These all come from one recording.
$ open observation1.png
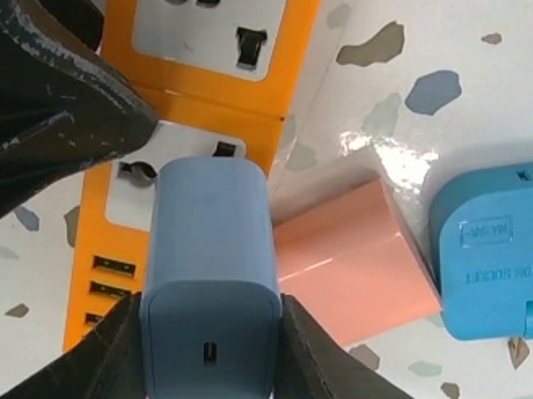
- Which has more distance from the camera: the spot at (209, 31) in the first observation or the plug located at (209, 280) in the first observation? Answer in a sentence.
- The spot at (209, 31) in the first observation is the farther one.
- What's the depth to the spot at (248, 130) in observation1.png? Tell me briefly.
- Looks like 0.163 m.
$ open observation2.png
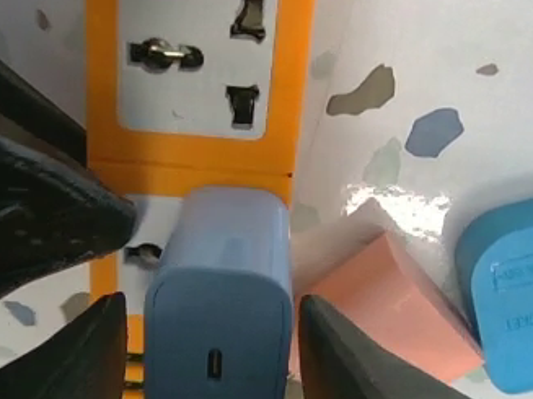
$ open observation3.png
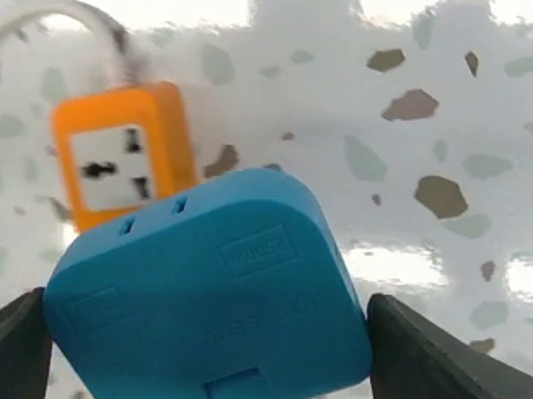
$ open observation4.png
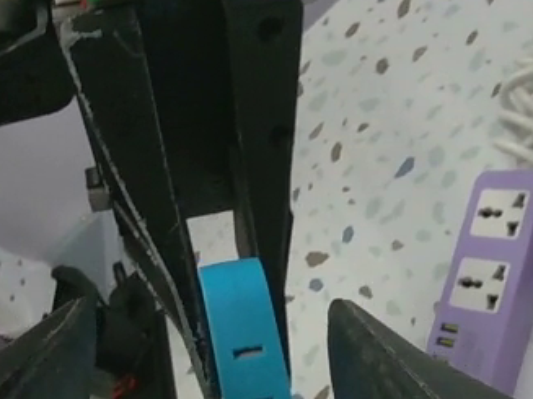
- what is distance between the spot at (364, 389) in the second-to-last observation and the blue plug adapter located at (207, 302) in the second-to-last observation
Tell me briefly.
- Best guess: 0.182 m.
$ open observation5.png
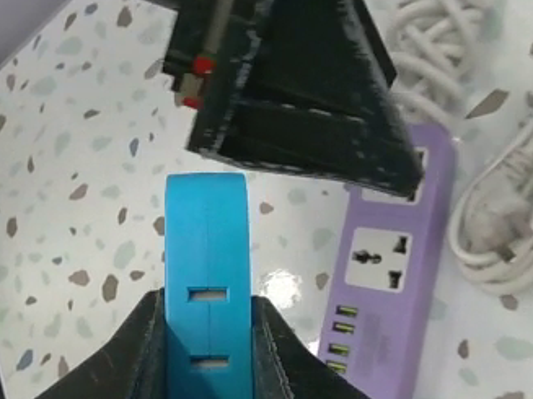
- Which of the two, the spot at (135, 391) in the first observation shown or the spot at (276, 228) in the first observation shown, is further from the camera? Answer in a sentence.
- The spot at (276, 228) in the first observation shown is more distant.
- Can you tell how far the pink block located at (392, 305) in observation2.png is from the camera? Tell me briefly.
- Depth: 0.168 m.
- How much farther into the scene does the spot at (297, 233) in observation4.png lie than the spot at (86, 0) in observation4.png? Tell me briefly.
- About 0.422 m.
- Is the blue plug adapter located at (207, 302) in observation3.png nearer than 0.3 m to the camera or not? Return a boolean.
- True
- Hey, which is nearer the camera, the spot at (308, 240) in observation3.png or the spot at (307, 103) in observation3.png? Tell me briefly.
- Should be the spot at (308, 240) in observation3.png.
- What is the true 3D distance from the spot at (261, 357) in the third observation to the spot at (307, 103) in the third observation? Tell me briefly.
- Roughly 0.150 m.
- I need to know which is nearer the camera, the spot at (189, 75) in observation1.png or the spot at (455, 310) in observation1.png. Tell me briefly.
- Closer: the spot at (189, 75) in observation1.png
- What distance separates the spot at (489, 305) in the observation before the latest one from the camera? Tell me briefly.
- Somewhere near 0.411 m.
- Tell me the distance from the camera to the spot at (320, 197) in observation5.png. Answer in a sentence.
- I'd estimate 0.425 m.
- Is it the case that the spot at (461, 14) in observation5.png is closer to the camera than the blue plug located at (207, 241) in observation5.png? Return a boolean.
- False
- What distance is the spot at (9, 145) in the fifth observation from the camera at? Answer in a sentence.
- That's 0.591 m.
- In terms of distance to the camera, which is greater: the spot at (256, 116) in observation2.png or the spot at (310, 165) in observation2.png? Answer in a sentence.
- The spot at (310, 165) in observation2.png is further away.
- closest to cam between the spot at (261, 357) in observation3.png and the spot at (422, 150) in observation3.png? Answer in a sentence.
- The nearer one is the spot at (261, 357) in observation3.png.
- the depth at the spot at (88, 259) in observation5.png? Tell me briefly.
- 0.502 m, roughly.
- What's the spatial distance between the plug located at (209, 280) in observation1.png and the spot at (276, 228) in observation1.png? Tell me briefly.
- Around 0.088 m, point to point.
